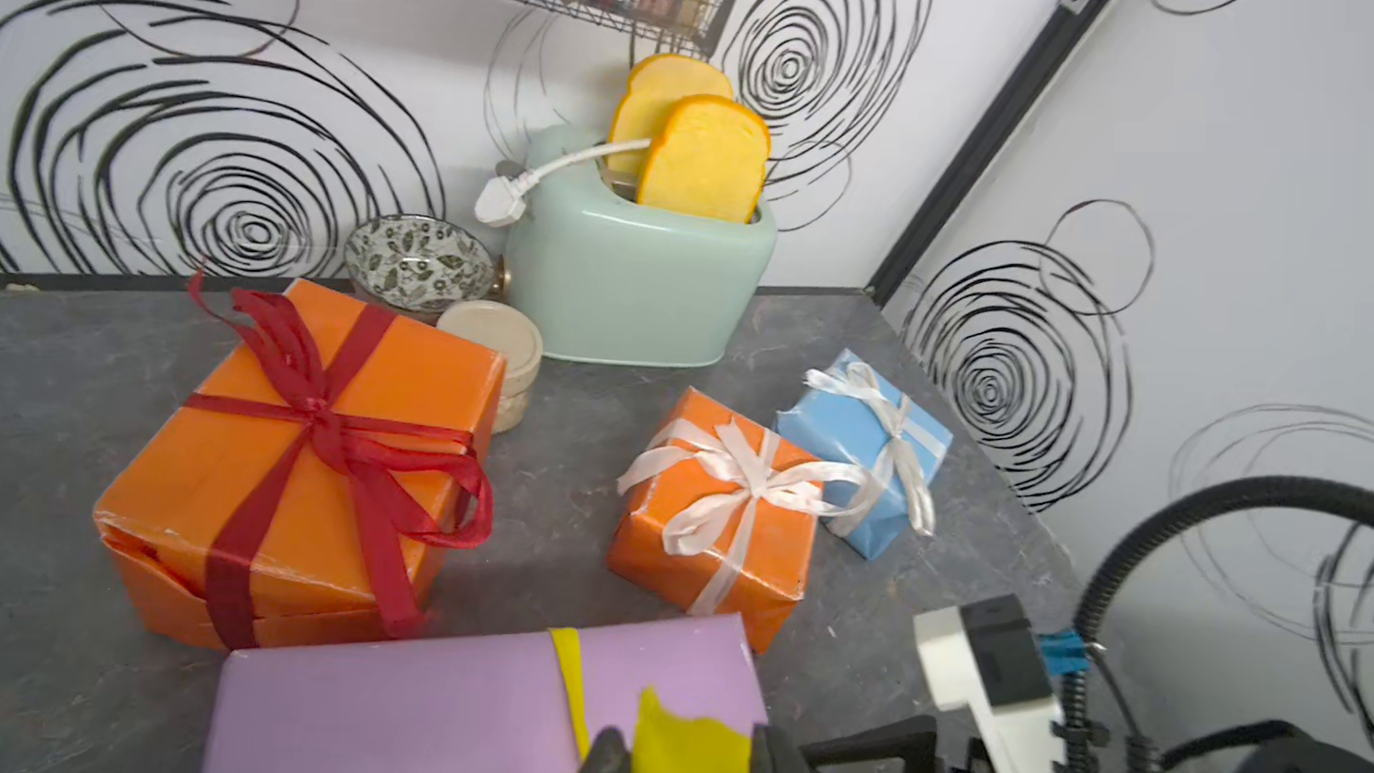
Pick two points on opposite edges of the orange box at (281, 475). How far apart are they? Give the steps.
True size ≈ 16.2 cm
Edge pixels: (162, 429), (471, 548)
Size in the image = √((471 − 162)² + (548 − 429)²) = 331 px
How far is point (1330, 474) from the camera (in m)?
0.544
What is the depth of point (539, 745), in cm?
26.9
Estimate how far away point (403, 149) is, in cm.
54.4
